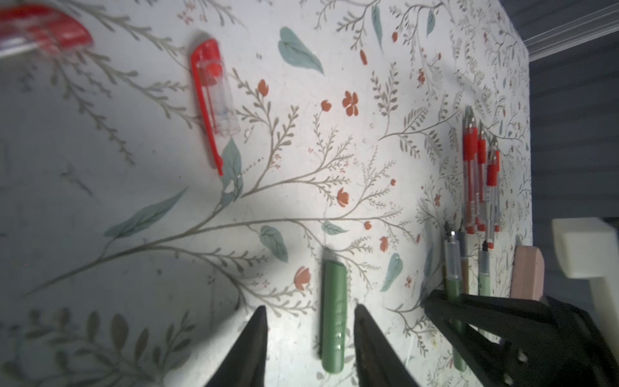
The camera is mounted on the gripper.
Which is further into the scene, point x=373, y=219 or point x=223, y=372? Point x=373, y=219
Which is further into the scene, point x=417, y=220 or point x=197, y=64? Point x=417, y=220
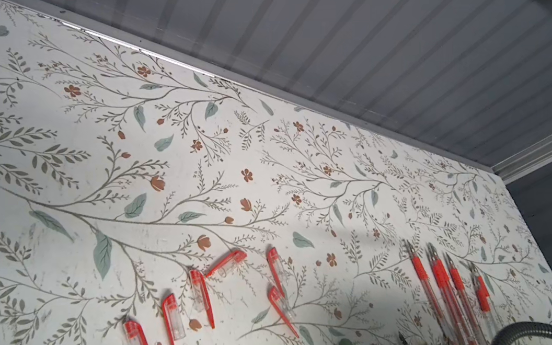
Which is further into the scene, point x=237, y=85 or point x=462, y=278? Point x=462, y=278
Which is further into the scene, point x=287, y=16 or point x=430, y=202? Point x=430, y=202
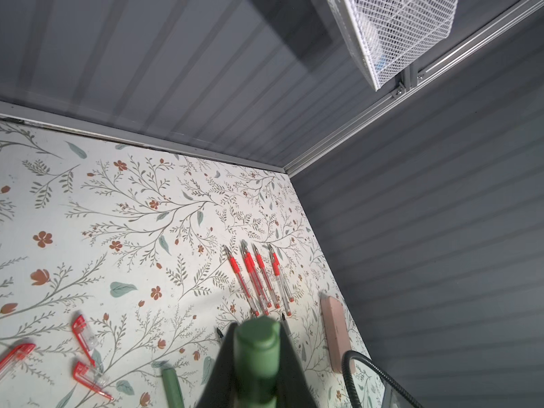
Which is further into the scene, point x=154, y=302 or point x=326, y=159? Point x=326, y=159
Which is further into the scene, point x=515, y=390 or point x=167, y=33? Point x=515, y=390
